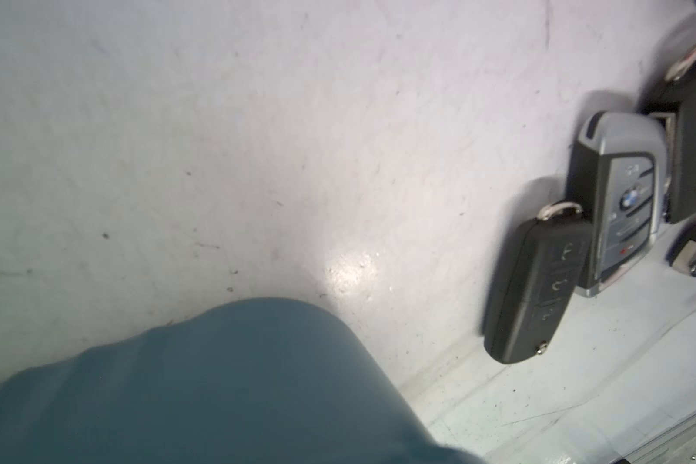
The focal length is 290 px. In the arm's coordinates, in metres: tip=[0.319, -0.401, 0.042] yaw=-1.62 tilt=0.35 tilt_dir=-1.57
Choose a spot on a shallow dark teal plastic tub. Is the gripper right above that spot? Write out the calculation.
Shallow dark teal plastic tub: at (242, 412)
Spot straight below the gripper: (297, 377)
Error right in the image ≈ -0.022 m
Error up in the image ≈ 0.041 m, after correcting for the viewing angle (in raw pixels, the point is below the landing spot)
Image right, in the arm's axes = (cos(yaw), sin(yaw)) = (cos(-1.62), sin(-1.62)) = (-0.049, -0.999)
Image up, in the arm's axes = (-sin(yaw), cos(yaw)) = (0.999, -0.049)
Move = error right × image right + error up × image up = -0.022 × (-0.049, -0.999) + 0.041 × (0.999, -0.049) = (0.042, 0.020) m
New position = tip + move = (0.319, -0.401) + (0.042, 0.020) = (0.361, -0.381) m
Distance to move = √(0.042² + 0.020²) = 0.047 m
Lined up (within 0.02 m)? 0.047 ≥ 0.02, so no
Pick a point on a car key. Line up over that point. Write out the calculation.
Car key: at (540, 265)
Spot straight below the gripper: (297, 377)
Error right in the image ≈ 0.088 m
Error up in the image ≈ 0.037 m
Image right, in the arm's axes = (cos(yaw), sin(yaw)) = (cos(-1.62), sin(-1.62)) = (-0.049, -0.999)
Image up, in the arm's axes = (-sin(yaw), cos(yaw)) = (0.999, -0.049)
Move = error right × image right + error up × image up = 0.088 × (-0.049, -0.999) + 0.037 × (0.999, -0.049) = (0.033, -0.090) m
New position = tip + move = (0.319, -0.401) + (0.033, -0.090) = (0.352, -0.491) m
Distance to move = √(0.033² + (-0.090)²) = 0.096 m
Already lined up (within 0.02 m)? 0.096 ≥ 0.02, so no
